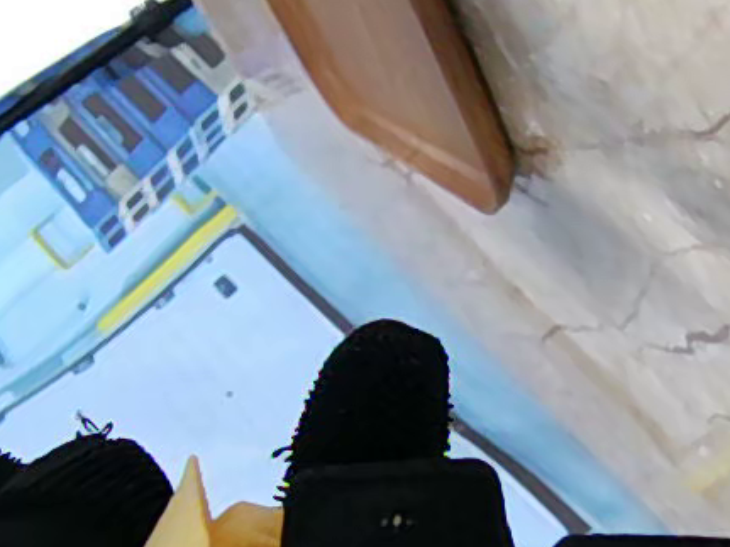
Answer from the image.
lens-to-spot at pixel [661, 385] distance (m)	0.383
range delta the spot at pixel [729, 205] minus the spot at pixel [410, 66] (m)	-0.137
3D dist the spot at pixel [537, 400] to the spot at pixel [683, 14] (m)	0.425
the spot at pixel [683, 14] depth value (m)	0.222
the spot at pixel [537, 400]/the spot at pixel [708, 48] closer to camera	spot at pixel [708, 48]
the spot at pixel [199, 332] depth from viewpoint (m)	0.859
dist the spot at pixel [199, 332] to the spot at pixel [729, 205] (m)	0.661
